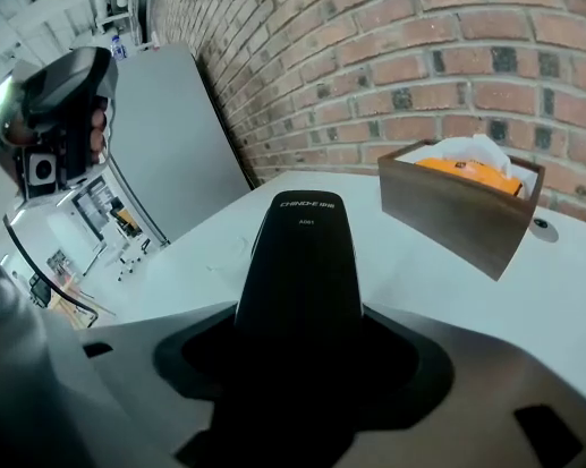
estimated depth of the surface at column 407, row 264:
18.8 cm
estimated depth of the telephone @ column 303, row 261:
10.2 cm
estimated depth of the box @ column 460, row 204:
13.1 cm
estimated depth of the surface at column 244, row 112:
63.4 cm
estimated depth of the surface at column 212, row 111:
65.3 cm
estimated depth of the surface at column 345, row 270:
10.0 cm
